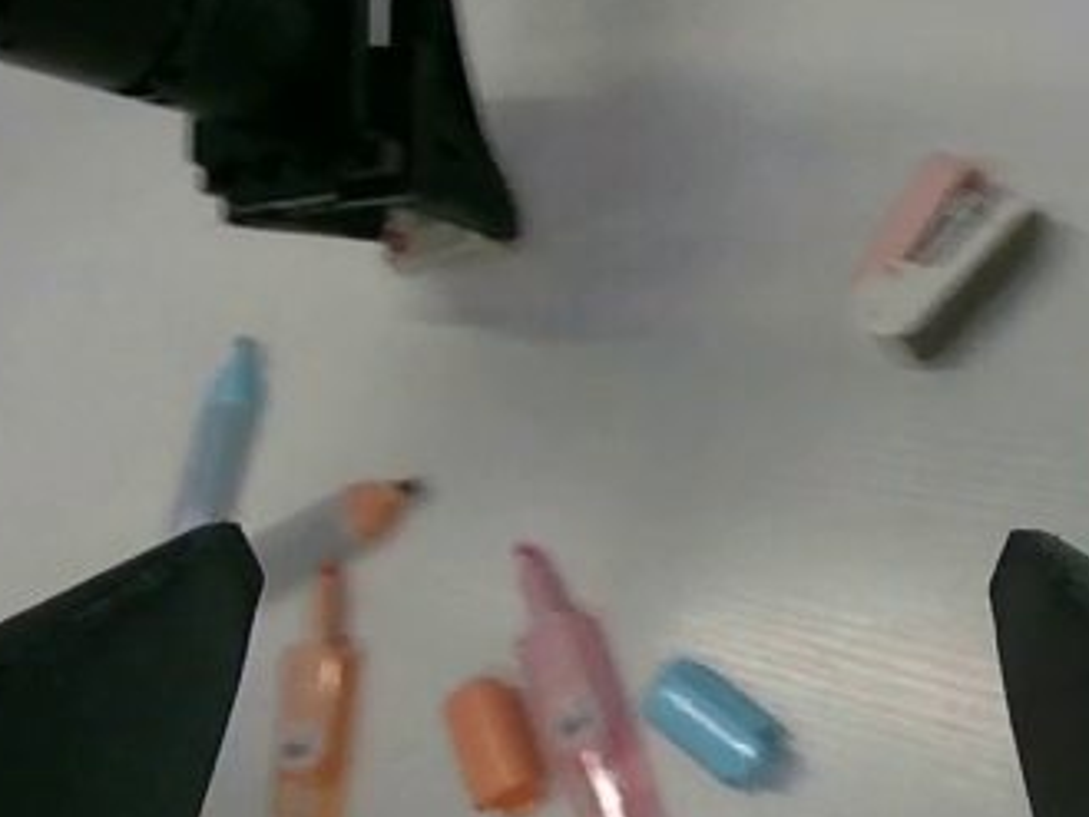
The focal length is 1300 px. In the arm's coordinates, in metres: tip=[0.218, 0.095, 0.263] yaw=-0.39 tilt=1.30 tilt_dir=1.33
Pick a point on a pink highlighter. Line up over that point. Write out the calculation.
Pink highlighter: pixel (584, 716)
Spot straight below the gripper: (1079, 774)
Gap right in the picture ~ -0.148 m
Gap up in the picture ~ 0.023 m
Picture right, in the arm's axes = (cos(yaw), sin(yaw)) = (cos(-0.39), sin(-0.39)) = (0.925, -0.380)
Picture up, in the arm's axes = (-sin(yaw), cos(yaw)) = (0.380, 0.925)
Move = gap right * picture right + gap up * picture up = -0.148 * (0.925, -0.380) + 0.023 * (0.380, 0.925) = (-0.128, 0.078) m
Target = tip + move = (0.218, 0.095) + (-0.128, 0.078) = (0.090, 0.173) m
Length of the move = sqrt((-0.128)**2 + 0.078**2) = 0.150 m
Already lined up (within 0.02 m)? 0.150 >= 0.02, so no
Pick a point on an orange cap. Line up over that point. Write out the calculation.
Orange cap: pixel (488, 722)
Spot straight below the gripper: (1079, 774)
Gap right in the picture ~ -0.183 m
Gap up in the picture ~ 0.023 m
Picture right, in the arm's axes = (cos(yaw), sin(yaw)) = (cos(-0.39), sin(-0.39)) = (0.925, -0.380)
Picture up, in the arm's axes = (-sin(yaw), cos(yaw)) = (0.380, 0.925)
Move = gap right * picture right + gap up * picture up = -0.183 * (0.925, -0.380) + 0.023 * (0.380, 0.925) = (-0.161, 0.091) m
Target = tip + move = (0.218, 0.095) + (-0.161, 0.091) = (0.057, 0.186) m
Length of the move = sqrt((-0.161)**2 + 0.091**2) = 0.185 m
Already lined up (within 0.02 m)? 0.185 >= 0.02, so no
